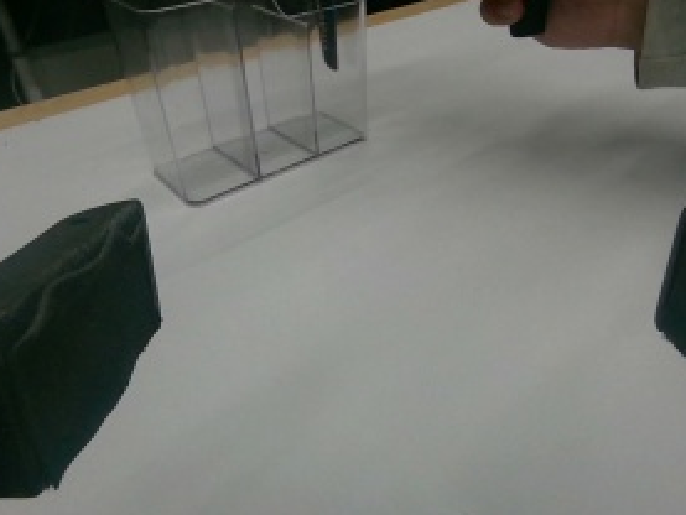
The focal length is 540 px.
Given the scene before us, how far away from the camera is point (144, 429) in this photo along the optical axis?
0.187 metres

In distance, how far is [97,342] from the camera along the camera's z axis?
79mm

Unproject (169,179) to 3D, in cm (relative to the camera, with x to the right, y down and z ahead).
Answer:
(-9.7, -4.4, 30.7)

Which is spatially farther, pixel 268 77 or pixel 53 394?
pixel 268 77

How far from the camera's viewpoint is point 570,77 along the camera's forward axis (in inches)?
17.10

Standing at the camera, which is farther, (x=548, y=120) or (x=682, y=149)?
(x=548, y=120)

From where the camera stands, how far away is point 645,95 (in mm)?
401

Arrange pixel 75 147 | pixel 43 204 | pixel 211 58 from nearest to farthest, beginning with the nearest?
pixel 211 58, pixel 43 204, pixel 75 147

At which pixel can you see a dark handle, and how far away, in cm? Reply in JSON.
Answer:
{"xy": [325, 16], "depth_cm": 28.9}

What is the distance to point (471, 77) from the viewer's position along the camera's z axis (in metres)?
0.442

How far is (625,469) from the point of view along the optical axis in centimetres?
16.3

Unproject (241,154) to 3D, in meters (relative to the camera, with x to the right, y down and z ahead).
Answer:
(-0.056, -0.057, 0.301)

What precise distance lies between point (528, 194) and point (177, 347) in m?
0.199

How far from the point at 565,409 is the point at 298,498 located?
0.309 ft

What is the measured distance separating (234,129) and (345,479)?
19.3 centimetres

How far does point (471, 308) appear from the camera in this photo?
0.225m

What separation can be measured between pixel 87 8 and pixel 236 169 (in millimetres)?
1709

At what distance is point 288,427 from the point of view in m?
0.184
